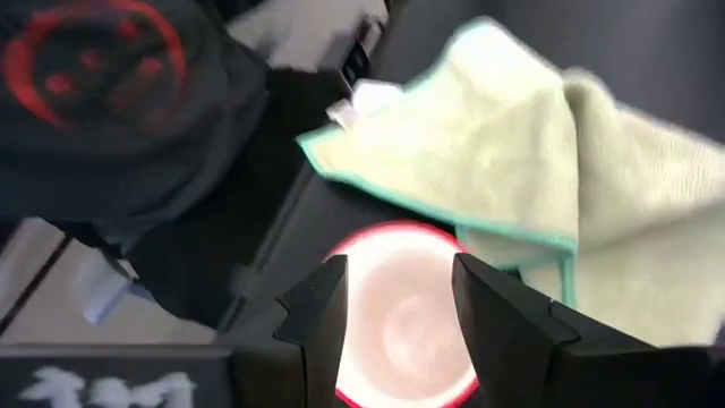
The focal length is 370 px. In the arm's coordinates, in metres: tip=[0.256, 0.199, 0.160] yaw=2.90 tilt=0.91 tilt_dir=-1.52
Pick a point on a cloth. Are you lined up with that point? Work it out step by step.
Cloth: pixel (574, 186)
Where the gripper would land if lowered straight down: (460, 340)
Gap right in the image ≈ 0.076 m
Gap up in the image ≈ 0.070 m
Image right, in the arm's axes = (cos(yaw), sin(yaw)) = (cos(2.90), sin(2.90)) = (-0.971, 0.239)
Image up, in the arm's axes = (-sin(yaw), cos(yaw)) = (-0.239, -0.971)
Move = gap right × image right + gap up × image up = 0.076 × (-0.971, 0.239) + 0.070 × (-0.239, -0.971) = (-0.091, -0.050) m
Target = tip + move = (0.256, 0.199) + (-0.091, -0.050) = (0.165, 0.149) m
Length of the move = √((-0.091)² + (-0.050)²) = 0.104 m
Lined up (within 0.02 m)? 0.104 ≥ 0.02, so no
